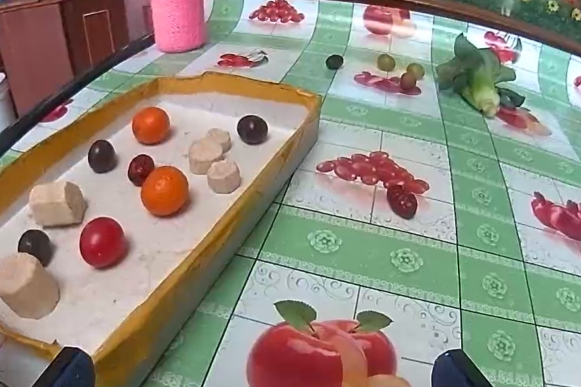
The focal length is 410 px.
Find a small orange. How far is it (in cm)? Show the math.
Pixel: (165, 190)
Edges: (147, 209), (183, 173)
Apparent size = √((183 - 147)² + (209 - 173)²) = 51 px
Real size ≈ 3.5 cm
Depth = focal length · real size / apparent size = 410 · 3.5 / 51 = 28.1 cm
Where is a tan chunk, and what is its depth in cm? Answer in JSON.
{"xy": [223, 175], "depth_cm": 29.7}
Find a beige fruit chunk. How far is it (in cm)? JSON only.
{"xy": [22, 280], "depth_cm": 20.4}
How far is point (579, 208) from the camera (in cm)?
31.1
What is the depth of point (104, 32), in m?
1.366
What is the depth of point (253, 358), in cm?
21.0
